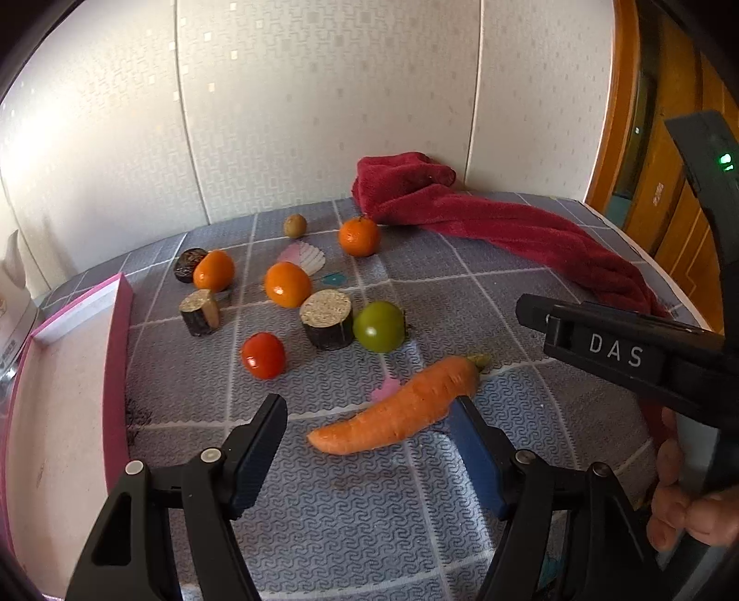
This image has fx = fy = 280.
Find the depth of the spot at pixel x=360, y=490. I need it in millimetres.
About 127 millimetres.
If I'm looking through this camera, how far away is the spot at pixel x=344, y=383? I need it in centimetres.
About 17.4 centimetres.
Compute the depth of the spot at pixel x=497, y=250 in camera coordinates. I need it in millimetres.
About 280 millimetres.
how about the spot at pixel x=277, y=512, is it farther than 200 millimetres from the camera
No.
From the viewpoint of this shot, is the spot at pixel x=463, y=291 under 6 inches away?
No.
